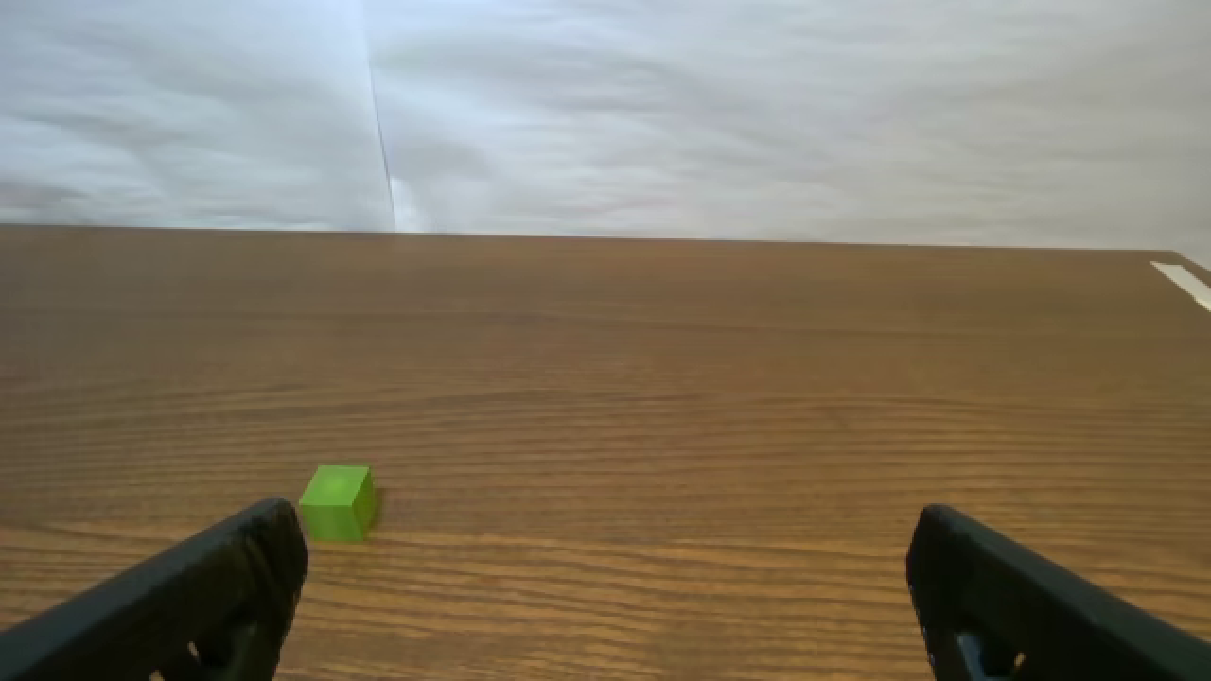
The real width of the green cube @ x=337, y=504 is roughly 0.037 metres.
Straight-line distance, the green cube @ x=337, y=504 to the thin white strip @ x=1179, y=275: 0.763 metres.
